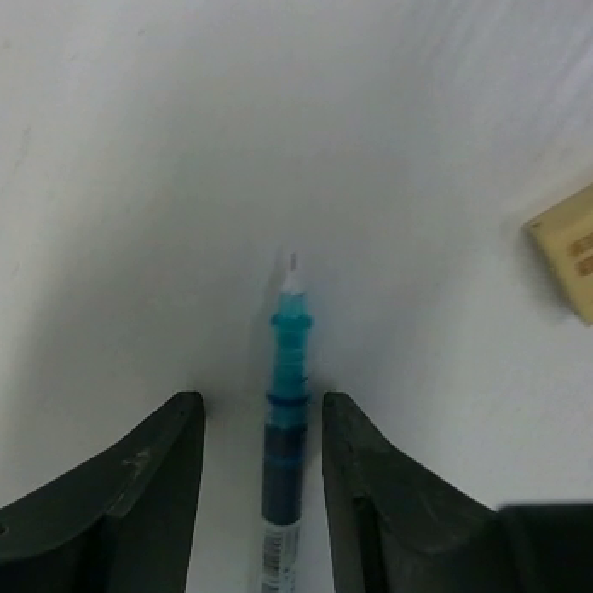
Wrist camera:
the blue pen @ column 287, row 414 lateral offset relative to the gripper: 0.6cm right
